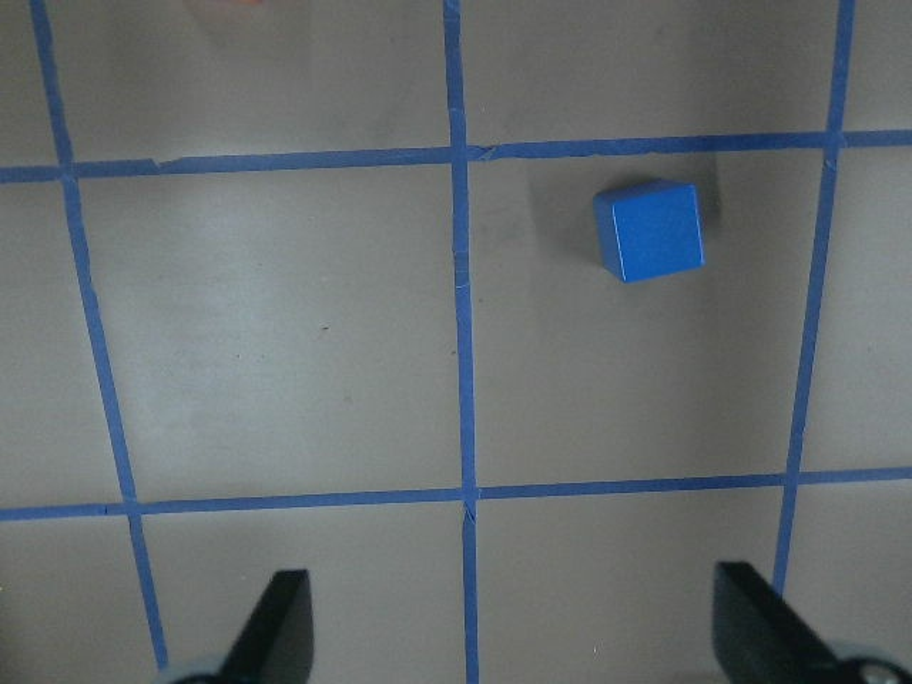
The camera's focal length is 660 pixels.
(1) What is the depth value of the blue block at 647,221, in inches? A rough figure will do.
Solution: 15in.
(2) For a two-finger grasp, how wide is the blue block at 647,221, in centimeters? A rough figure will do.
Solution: 6cm.
